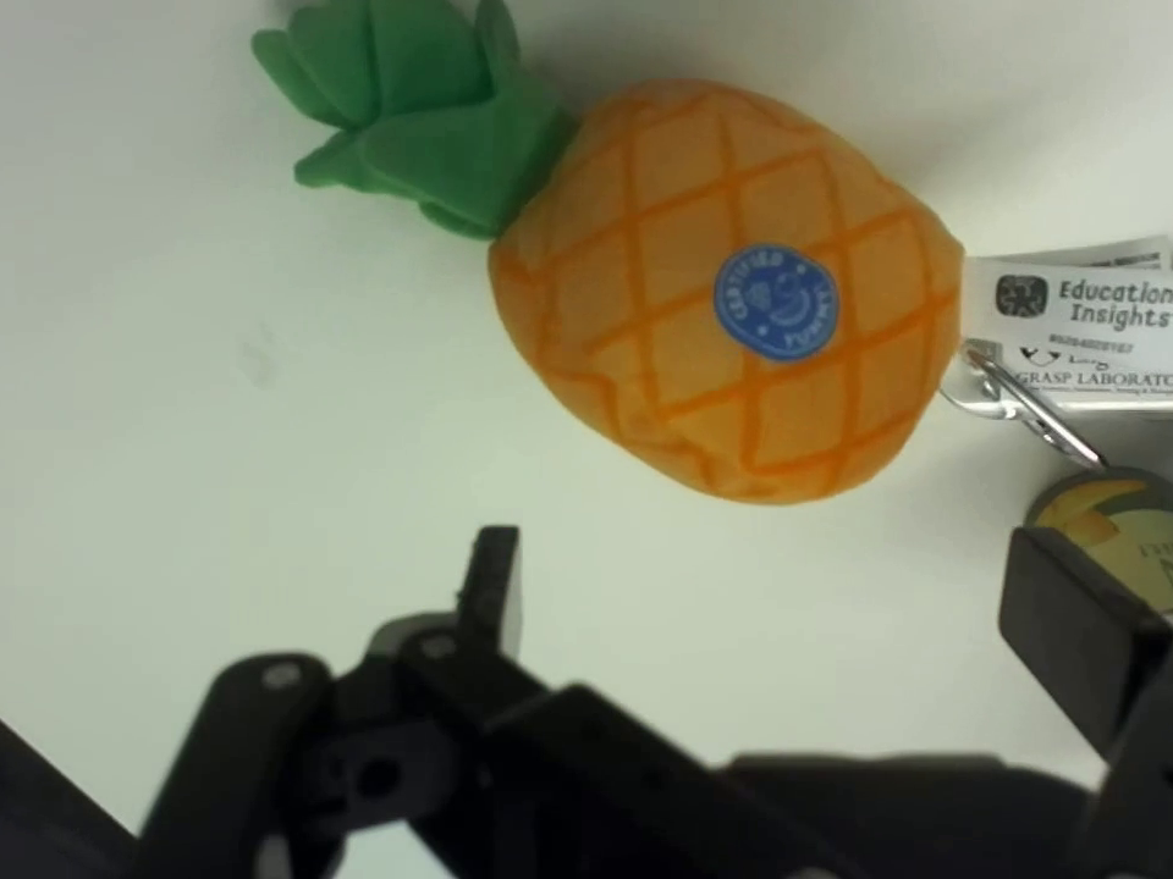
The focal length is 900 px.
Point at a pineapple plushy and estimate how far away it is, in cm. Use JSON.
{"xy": [725, 272], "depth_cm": 16.7}
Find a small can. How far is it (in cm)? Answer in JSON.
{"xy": [1116, 508], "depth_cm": 24.6}
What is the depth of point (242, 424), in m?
0.304
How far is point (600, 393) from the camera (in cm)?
18.3
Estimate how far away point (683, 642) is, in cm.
32.4
